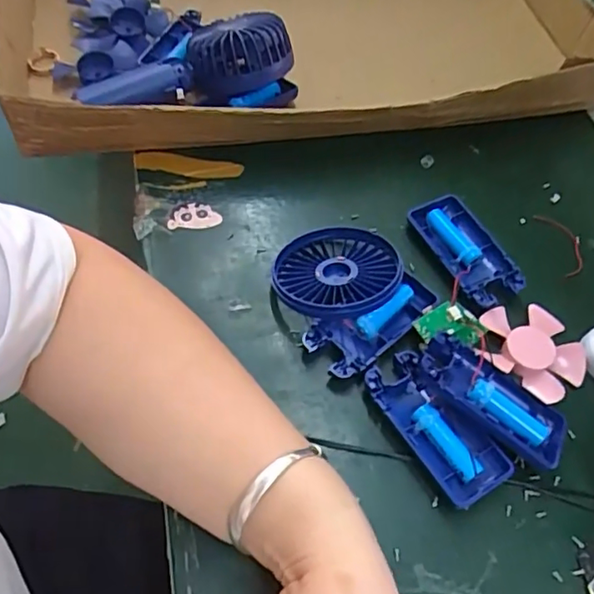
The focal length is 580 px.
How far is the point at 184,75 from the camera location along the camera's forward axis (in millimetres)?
445

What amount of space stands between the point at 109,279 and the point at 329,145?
24.1cm

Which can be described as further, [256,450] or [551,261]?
[551,261]

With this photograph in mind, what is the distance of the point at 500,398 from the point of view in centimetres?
34.6

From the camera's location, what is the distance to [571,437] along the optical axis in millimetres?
356

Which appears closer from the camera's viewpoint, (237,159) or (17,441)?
(237,159)

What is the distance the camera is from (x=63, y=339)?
1.004ft

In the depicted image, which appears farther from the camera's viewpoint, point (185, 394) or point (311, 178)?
point (311, 178)

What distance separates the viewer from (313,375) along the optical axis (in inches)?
14.64

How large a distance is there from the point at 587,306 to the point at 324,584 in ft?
0.939

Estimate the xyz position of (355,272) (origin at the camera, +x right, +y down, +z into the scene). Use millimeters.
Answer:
(40, -17, 395)

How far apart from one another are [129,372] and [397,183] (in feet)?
0.908

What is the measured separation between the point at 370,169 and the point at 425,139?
0.190 feet

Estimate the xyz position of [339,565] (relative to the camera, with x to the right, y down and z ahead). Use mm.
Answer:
(18, 112, 242)

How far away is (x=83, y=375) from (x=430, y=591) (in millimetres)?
216

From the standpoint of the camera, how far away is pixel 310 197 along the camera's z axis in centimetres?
46.0

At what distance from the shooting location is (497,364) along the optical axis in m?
0.367

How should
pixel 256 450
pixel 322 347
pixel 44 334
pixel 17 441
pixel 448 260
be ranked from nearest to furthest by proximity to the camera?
pixel 256 450
pixel 44 334
pixel 322 347
pixel 448 260
pixel 17 441

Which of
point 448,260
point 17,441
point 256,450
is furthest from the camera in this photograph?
point 17,441

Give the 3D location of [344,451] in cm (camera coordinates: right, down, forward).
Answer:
(2.8, 9.1, 34.1)

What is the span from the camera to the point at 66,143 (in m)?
0.438

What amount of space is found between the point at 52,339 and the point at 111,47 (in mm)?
305

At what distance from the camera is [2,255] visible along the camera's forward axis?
0.891ft
